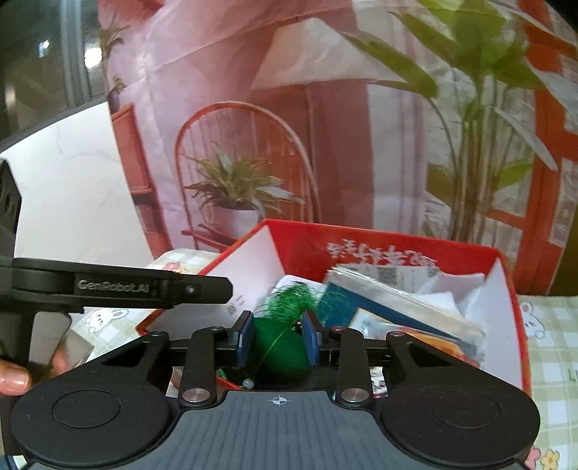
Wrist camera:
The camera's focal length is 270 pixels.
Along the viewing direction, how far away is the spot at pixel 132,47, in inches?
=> 20.8
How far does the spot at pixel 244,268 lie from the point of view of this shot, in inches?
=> 12.8
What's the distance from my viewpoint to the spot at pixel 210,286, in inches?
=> 6.7
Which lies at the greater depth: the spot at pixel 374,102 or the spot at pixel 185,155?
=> spot at pixel 185,155
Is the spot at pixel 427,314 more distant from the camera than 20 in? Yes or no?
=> no
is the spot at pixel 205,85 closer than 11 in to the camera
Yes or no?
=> no
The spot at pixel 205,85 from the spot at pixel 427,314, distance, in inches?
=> 23.0
